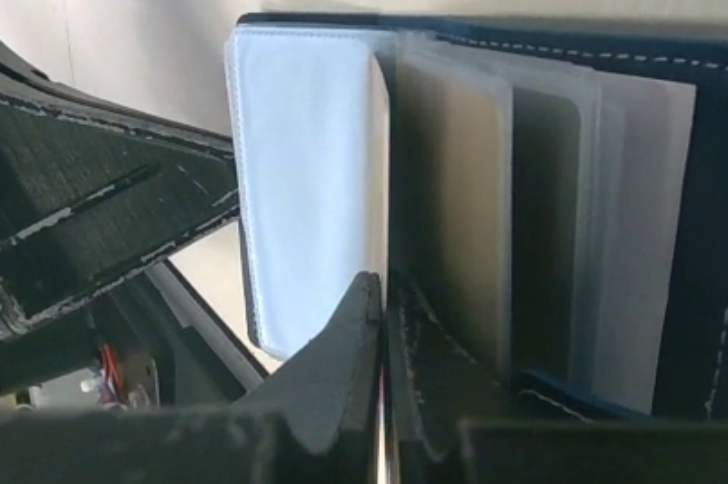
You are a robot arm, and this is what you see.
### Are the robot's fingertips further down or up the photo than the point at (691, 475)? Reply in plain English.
In the photo, the robot's fingertips appear further up.

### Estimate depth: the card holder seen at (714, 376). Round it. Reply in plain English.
The camera is 12 cm from the card holder seen at (714, 376).

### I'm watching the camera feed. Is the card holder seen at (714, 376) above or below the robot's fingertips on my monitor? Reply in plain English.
The card holder seen at (714, 376) appears below the robot's fingertips in the photo.

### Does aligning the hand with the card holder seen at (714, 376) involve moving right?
Yes.

